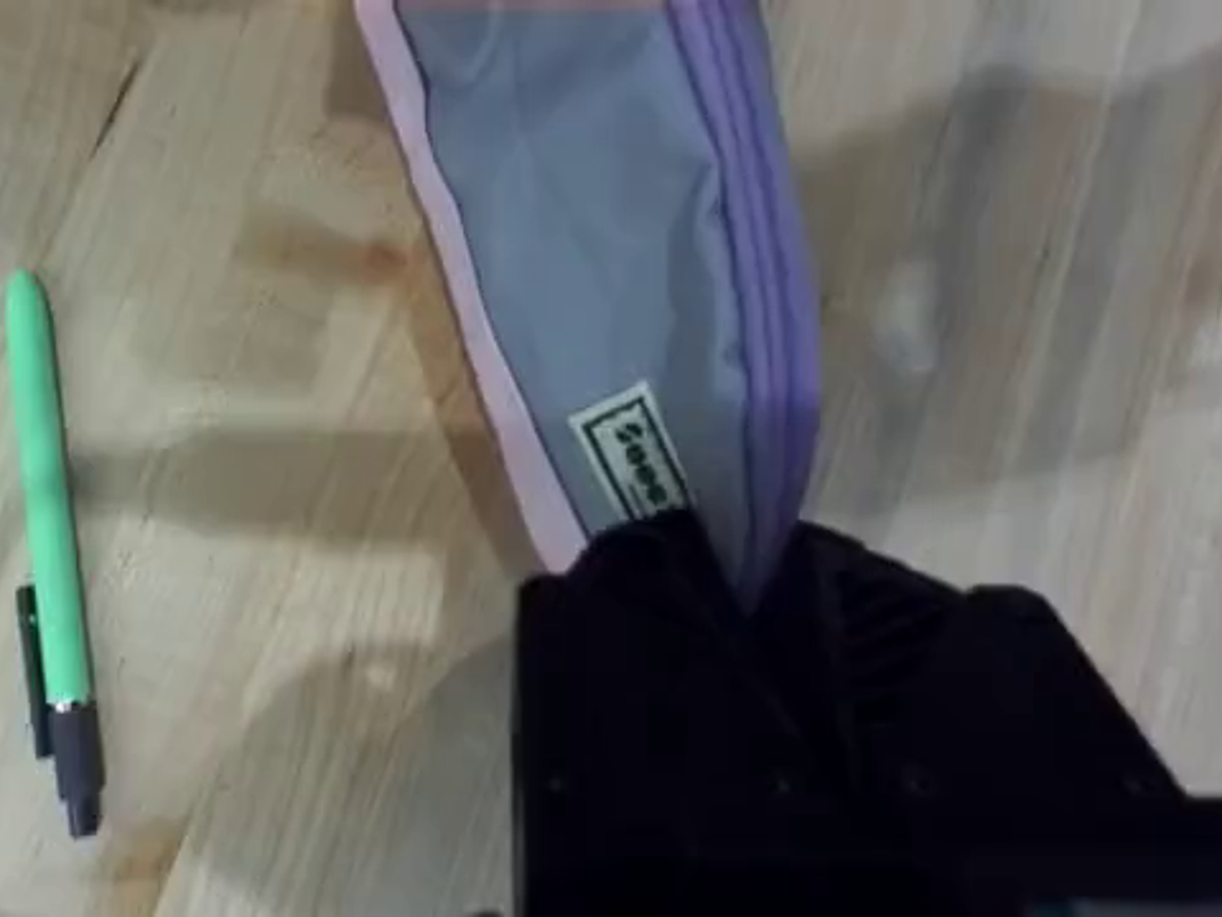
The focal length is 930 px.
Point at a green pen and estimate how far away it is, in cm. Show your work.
Pixel: (49, 599)
Endpoints: (12, 279), (77, 836)
Apparent span = sqrt((77 - 12)^2 + (836 - 279)^2) = 561 px
True span: about 14.4 cm
Depth = focal length * true span / apparent span = 930 * 14.4 / 561 = 23.9 cm
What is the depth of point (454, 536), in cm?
25.7
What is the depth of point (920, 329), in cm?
28.1
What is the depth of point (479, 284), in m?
0.221
